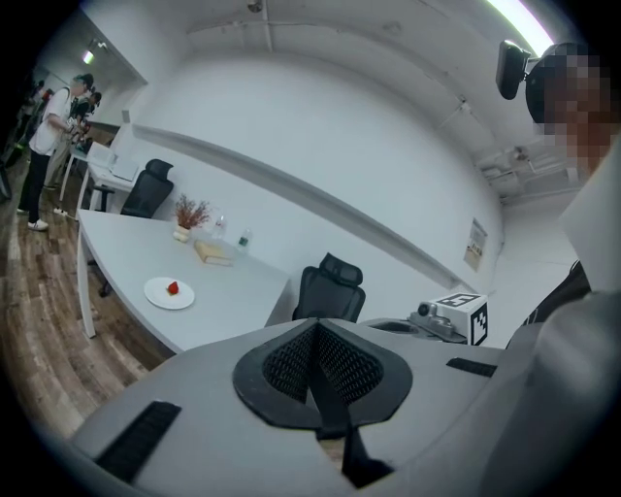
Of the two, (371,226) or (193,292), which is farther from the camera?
(371,226)

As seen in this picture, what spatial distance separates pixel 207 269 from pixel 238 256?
41.1cm

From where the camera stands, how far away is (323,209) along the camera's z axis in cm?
122.0

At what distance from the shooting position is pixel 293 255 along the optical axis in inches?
48.01

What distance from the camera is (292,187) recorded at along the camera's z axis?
119.5 centimetres

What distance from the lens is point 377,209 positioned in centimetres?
110.3

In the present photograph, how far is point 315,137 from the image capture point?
104.6 cm

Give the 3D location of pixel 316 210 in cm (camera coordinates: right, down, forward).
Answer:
(3.2, -31.9, 121.7)

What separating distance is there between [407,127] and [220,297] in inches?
79.06

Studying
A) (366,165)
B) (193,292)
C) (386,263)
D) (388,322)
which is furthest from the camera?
(386,263)

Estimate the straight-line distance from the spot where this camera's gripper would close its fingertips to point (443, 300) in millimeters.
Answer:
214

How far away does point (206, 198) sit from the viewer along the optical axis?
114.1cm

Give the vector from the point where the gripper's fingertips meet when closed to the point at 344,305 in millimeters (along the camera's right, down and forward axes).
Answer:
(223, 364, 898)

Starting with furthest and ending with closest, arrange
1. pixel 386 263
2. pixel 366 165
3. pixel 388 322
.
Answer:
pixel 386 263 > pixel 366 165 > pixel 388 322

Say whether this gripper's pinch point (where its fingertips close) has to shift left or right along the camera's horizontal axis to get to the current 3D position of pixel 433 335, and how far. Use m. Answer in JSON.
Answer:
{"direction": "right", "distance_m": 0.145}

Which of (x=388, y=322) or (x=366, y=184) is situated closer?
(x=388, y=322)

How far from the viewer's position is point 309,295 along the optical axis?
0.933 metres

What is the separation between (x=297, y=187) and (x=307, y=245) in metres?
0.498

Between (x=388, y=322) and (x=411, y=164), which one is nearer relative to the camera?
(x=388, y=322)

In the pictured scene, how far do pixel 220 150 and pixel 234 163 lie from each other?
190mm

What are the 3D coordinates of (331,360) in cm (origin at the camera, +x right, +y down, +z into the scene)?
(1.2, 7.6, 8.4)

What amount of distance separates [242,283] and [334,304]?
2.070 feet

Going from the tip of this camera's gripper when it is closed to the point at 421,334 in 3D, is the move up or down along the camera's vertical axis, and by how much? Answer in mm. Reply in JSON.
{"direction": "down", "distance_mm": 60}

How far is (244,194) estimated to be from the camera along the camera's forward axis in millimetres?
1168

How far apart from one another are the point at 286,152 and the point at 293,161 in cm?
9.9

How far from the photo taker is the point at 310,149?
1.048 m

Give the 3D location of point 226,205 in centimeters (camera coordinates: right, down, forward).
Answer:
(-76.3, -37.6, 116.0)
